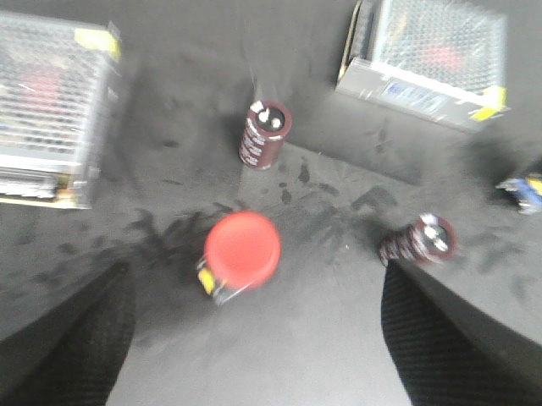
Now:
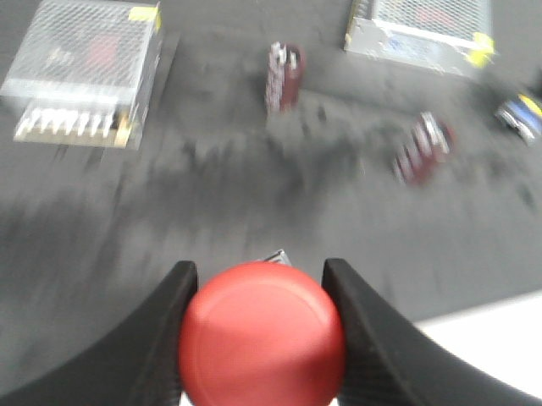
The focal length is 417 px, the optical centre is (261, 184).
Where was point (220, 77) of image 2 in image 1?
[188, 119]
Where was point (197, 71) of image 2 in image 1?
[160, 109]
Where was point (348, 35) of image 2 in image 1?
[342, 73]
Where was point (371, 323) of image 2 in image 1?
on the gripper
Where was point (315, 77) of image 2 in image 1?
[301, 124]
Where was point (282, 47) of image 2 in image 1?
[264, 109]
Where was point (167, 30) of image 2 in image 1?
[126, 47]
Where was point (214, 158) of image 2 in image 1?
[175, 236]
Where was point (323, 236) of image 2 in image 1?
[296, 345]
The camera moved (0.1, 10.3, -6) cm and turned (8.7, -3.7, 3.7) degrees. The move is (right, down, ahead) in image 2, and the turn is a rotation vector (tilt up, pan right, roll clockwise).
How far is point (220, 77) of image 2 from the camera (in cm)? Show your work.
Same point in image 1: (188, 119)
Lens distortion: small
With the camera's turn undone = (188, 119) rotated by (-8.7, 3.7, -3.7) degrees = (214, 187)
Parallax in y = 187 - 77 = 110 px
Pixels from centre = 187 - 184 = 3 px
Depth = (focal length × move down - pixels from centre × move ahead) / parallax = (417 × 10.3 - 3 × (-6)) / 110 = (4295.1 - (-18)) / 110 = 4313.1 / 110 = 39.2 cm
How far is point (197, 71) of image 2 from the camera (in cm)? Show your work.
Same point in image 1: (160, 109)
Lens distortion: small
With the camera's turn undone = (160, 109) rotated by (-8.7, 3.7, -3.7) degrees = (187, 179)
Parallax in y = 179 - 71 = 108 px
Pixels from centre = 179 - 184 = -5 px
Depth = (focal length × move down - pixels from centre × move ahead) / parallax = (417 × 10.3 - (-5) × (-6)) / 108 = (4295.1 - 30) / 108 = 4265.1 / 108 = 39.5 cm
